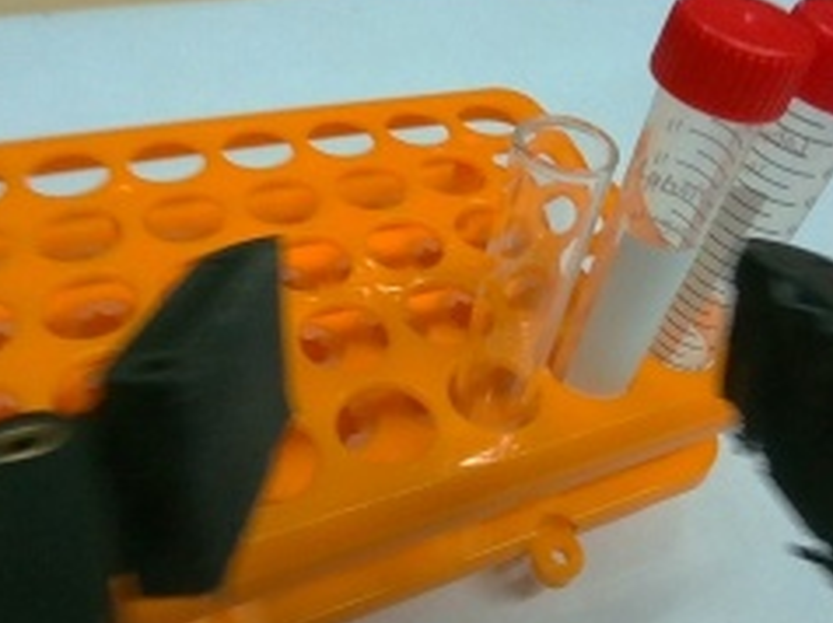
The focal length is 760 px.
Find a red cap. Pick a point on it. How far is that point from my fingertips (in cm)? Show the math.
Where the fingertips would meet: at (502, 317), depth ≈ 11.4 cm
Red cap: at (733, 50), depth ≈ 10.1 cm
Ahead = object depth − fingertip depth = 10.1 − 11.4 = -1.3 cm
Right of the fingertips ≈ 3.0 cm
Down from the fingertips ≈ -3.6 cm
Total distance = √(ahead² + right² + down²) = √((-1.3)² + 3.0² + (-3.6)²) = 4.9 cm
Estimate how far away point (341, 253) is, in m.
0.174
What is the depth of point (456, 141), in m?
0.212
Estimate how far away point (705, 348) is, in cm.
15.7
